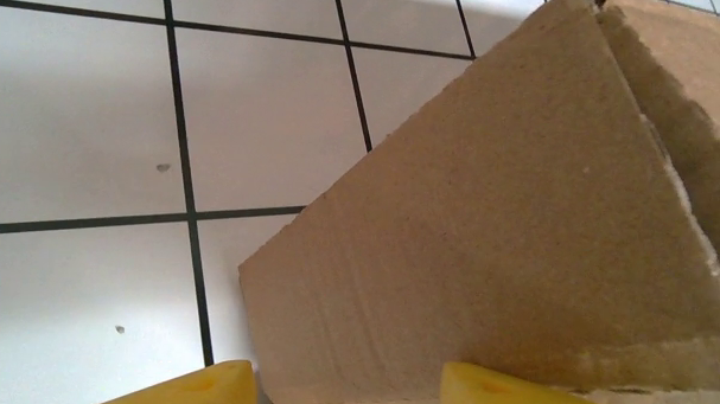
Operator: Answer right or left: which side of the box at [528, 233] is the gripper on in the image?
Robot: Left.
Operator: Getting the box at [528, 233] to the white tile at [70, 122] means moving it which way on screen, right or left?
Robot: Left.
Operator: As the frame is displayed, does the box at [528, 233] sit down or up from the white tile?
Robot: Down.
Operator: The box at [528, 233] is fixed in place. Closer to the camera or farther from it: which way does the white tile have to go to reach it?
Robot: Closer.
